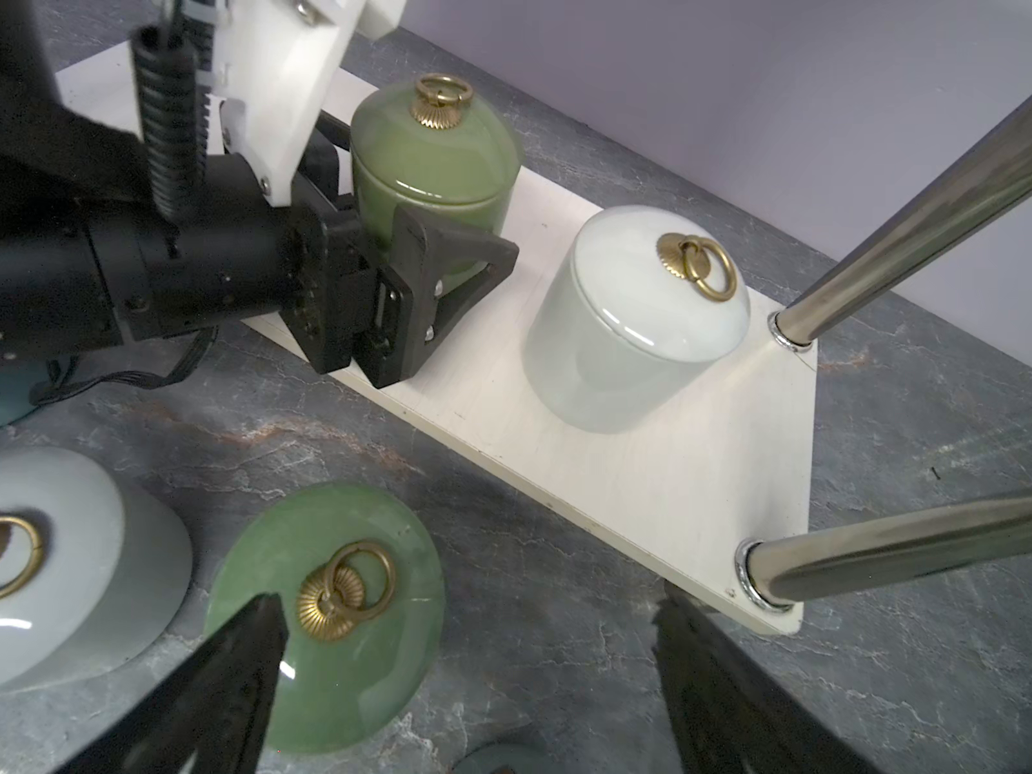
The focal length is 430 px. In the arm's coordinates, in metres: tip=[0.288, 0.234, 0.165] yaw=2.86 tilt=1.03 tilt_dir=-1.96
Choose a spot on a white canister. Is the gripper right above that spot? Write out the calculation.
White canister: at (639, 314)
Where the gripper would land: (434, 638)
Gap right in the image ≈ 0.064 m
Gap up in the image ≈ 0.095 m
Image right, in the arm's axes = (cos(yaw), sin(yaw)) = (cos(2.86), sin(2.86)) = (-0.961, 0.278)
Image up, in the arm's axes = (-sin(yaw), cos(yaw)) = (-0.278, -0.961)
Move = gap right × image right + gap up × image up = 0.064 × (-0.961, 0.278) + 0.095 × (-0.278, -0.961) = (-0.088, -0.074) m
Goal = tip + move = (0.288, 0.234) + (-0.088, -0.074) = (0.200, 0.160) m
Length of the move = √((-0.088)² + (-0.074)²) = 0.115 m
Lined up (within 0.02 m)? 0.115 ≥ 0.02, so no
